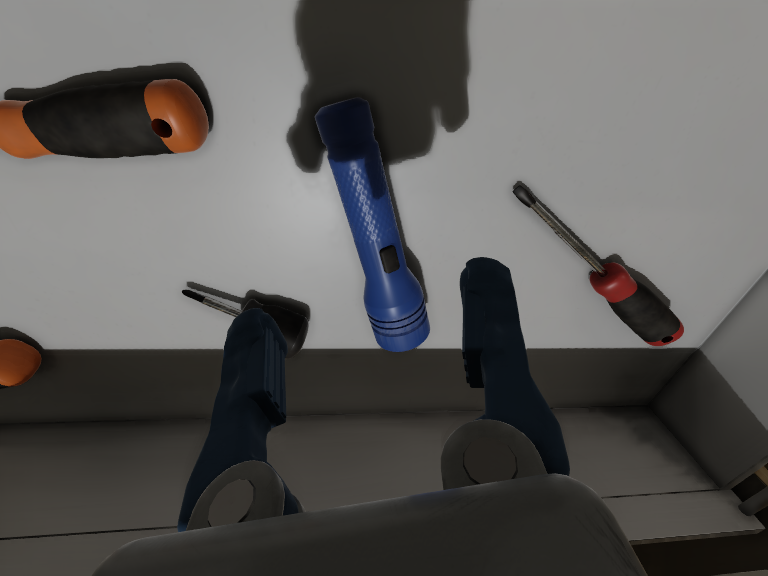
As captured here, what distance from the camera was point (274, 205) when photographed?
21.7cm

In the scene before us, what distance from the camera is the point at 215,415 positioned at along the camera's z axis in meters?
0.087

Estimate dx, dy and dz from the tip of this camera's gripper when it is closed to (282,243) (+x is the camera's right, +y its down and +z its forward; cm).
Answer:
(-6.6, -3.9, 11.1)

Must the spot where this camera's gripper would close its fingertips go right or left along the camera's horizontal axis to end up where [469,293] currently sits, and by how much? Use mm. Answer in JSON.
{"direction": "right", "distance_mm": 32}

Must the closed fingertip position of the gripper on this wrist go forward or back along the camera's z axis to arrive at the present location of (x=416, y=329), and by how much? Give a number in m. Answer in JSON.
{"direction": "forward", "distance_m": 0.114}

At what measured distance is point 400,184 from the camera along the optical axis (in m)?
0.217

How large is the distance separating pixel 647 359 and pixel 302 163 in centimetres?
39.1

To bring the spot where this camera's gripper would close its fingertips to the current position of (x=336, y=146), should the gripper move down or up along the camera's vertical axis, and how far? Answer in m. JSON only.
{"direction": "up", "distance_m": 0.082}

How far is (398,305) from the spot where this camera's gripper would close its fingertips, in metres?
0.100

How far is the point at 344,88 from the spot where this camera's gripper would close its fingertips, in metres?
0.134

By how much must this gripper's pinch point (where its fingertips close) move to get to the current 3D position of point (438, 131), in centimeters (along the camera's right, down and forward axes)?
(3.9, -10.3, 7.8)

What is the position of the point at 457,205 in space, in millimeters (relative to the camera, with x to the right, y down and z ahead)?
(51, -57, 230)

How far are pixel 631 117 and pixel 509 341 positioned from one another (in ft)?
0.697

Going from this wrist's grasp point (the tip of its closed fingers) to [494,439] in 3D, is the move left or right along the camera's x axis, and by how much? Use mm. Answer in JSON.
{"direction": "right", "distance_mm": 26}

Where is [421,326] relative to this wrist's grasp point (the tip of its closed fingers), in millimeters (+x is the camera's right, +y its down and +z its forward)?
(33, 21, 116)

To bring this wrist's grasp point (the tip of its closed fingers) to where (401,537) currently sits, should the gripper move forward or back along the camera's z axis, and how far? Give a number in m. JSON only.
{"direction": "back", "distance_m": 0.082}

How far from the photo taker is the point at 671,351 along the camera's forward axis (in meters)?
0.345

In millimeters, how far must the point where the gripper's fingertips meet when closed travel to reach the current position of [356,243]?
95

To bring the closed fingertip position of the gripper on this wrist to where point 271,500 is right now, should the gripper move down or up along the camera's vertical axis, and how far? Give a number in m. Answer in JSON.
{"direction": "down", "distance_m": 0.033}

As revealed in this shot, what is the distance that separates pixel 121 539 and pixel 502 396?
0.329 meters
